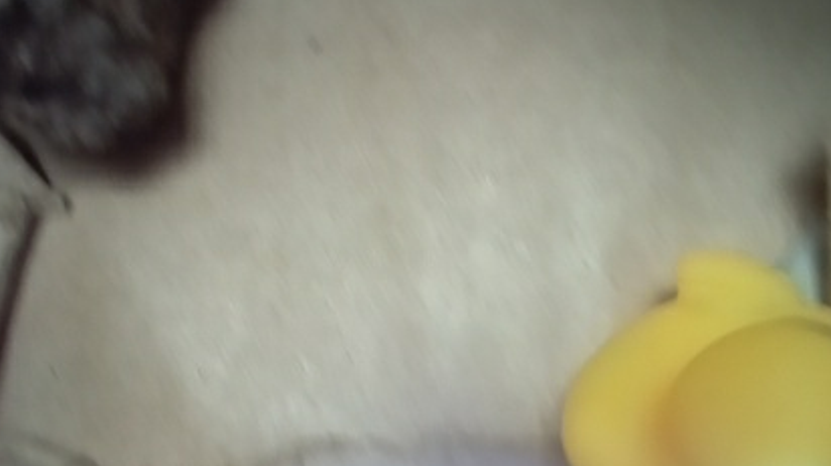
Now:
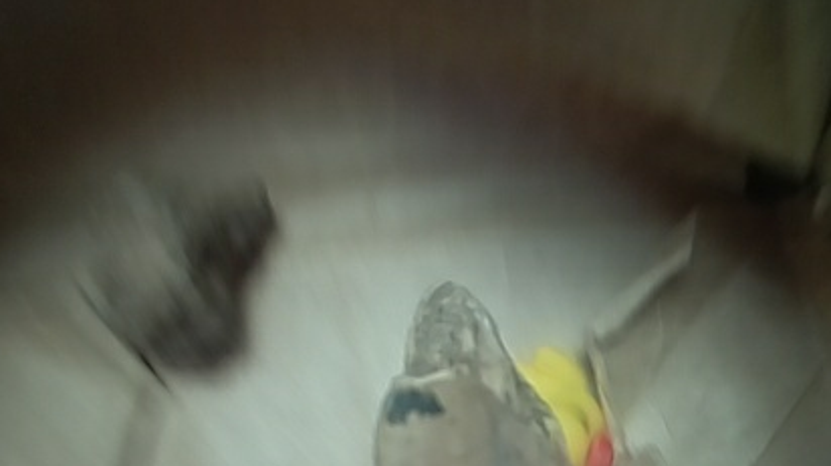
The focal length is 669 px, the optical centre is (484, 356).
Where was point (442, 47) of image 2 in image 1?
out of view
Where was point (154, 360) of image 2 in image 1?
[33, 143]
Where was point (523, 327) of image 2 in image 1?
[693, 112]
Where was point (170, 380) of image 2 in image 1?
[64, 183]
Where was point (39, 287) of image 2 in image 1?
out of view
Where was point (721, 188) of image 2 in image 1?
out of view
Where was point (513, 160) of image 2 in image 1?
out of view
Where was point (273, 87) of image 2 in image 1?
out of view
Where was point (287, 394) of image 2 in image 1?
[262, 214]
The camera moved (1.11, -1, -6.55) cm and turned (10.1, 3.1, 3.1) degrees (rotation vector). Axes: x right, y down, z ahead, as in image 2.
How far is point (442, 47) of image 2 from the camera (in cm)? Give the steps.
Match in image 1: out of view, so can't triangulate
Depth by eye ≈ 13.8 cm
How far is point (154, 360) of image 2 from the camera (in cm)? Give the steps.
Match in image 1: (33, 143)
Lens distortion: too large to triangulate
Depth by eye ≈ 14.8 cm
